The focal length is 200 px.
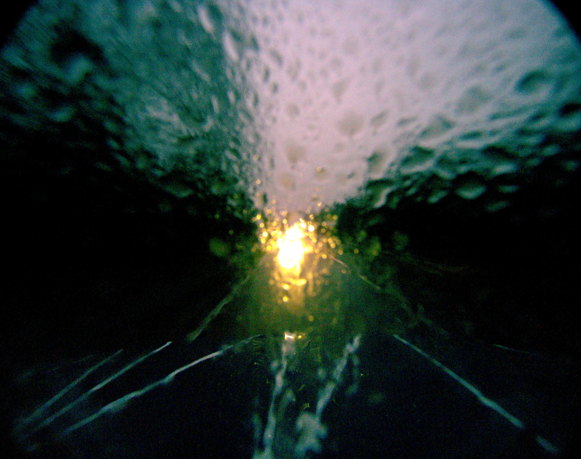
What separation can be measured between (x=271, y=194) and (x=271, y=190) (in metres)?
0.44

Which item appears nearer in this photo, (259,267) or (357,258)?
(259,267)

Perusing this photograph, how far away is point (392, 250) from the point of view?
14384 mm

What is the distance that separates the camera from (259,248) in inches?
756

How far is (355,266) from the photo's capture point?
347 inches

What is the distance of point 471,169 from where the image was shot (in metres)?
22.1

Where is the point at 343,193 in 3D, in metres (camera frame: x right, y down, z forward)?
(13.18, -9.69, 51.88)

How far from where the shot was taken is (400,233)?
20880 millimetres

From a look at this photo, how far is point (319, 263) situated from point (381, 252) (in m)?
5.74

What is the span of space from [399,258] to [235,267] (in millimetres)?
8213

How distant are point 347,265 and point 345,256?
9.19 ft

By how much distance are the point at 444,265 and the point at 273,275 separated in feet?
23.6

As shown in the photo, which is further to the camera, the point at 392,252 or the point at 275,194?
the point at 275,194

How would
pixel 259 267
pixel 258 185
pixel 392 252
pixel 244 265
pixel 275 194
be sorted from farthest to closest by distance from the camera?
pixel 275 194, pixel 258 185, pixel 392 252, pixel 244 265, pixel 259 267

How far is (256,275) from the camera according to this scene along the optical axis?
7.90 m

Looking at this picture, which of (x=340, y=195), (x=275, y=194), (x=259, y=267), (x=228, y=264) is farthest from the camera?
(x=340, y=195)

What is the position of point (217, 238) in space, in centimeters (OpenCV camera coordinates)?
(-764, 68, 2101)

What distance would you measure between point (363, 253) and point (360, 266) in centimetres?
484

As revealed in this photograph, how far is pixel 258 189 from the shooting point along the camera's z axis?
18.3 m

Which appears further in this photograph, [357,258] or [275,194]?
[275,194]

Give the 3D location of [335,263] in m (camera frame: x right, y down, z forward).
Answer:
(2.13, 1.51, 9.82)

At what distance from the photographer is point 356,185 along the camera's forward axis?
47.8 m

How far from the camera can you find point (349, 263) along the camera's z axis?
9.63 meters
